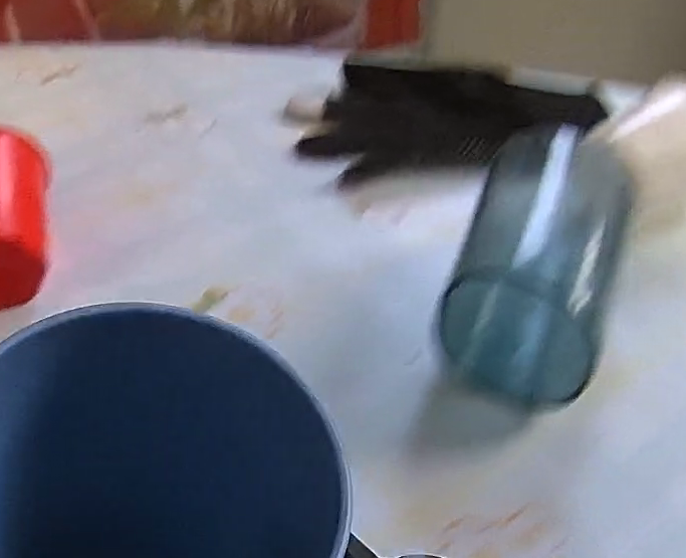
Q: What's the depth of the surface at [405, 344] in this frame? Give it in mm.
A: 308
Q: what's the real distance the surface at [145, 480] to the surface at [332, 271]
Give it in mm.
A: 209
Q: Of the surface at [639, 478] and the surface at [233, 51], which sits deeper in the scene?
A: surface at [233, 51]
Q: The surface at [639, 478] to the surface at [405, 344], how far? Give it in mm.
A: 110
Q: For this image, determine the depth of the surface at [649, 457]. Give it in mm.
A: 271
Q: From where the camera sits, does the surface at [542, 359] lie nearer than the surface at [145, 480]? True or false?
A: False
Q: what depth is the surface at [332, 271] at
Give it in mm.
A: 339
Q: Estimate the real-world distance between the surface at [542, 359] and the surface at [233, 51]. Give it in mm.
A: 336
